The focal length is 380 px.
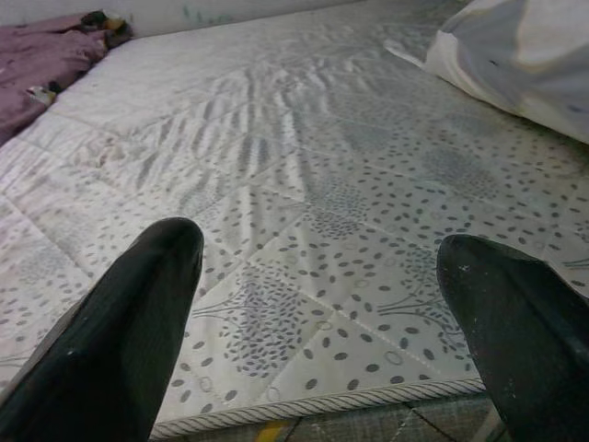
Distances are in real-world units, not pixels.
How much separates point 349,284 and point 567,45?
318 mm

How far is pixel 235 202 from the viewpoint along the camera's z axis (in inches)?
16.69

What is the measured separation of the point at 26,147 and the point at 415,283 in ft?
2.24

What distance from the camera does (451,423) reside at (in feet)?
0.76

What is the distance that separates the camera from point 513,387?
0.07 meters

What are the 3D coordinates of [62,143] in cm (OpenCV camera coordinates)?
(-40.1, -13.2, 63.8)

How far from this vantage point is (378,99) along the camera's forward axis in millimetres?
608

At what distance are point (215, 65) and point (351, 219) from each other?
0.68 metres

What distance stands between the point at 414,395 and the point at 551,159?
1.087 feet

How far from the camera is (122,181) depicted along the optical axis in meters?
0.50

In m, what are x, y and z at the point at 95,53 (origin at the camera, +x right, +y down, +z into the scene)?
(-0.588, -0.485, 1.087)

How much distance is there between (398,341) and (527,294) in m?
0.21

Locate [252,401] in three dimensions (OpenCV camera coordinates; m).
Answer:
(-0.029, 0.117, 0.242)

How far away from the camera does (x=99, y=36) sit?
3.773 feet

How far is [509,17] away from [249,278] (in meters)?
0.45

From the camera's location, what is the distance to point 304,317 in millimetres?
286

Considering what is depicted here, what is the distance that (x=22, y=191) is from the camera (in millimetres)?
518

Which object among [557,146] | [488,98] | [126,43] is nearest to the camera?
[557,146]

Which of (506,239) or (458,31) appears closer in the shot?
(506,239)

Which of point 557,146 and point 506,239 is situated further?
point 557,146

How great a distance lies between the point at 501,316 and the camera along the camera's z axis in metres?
0.07

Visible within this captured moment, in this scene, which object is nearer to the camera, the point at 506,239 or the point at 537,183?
the point at 506,239

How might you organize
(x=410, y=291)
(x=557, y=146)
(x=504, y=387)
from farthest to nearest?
(x=557, y=146) → (x=410, y=291) → (x=504, y=387)
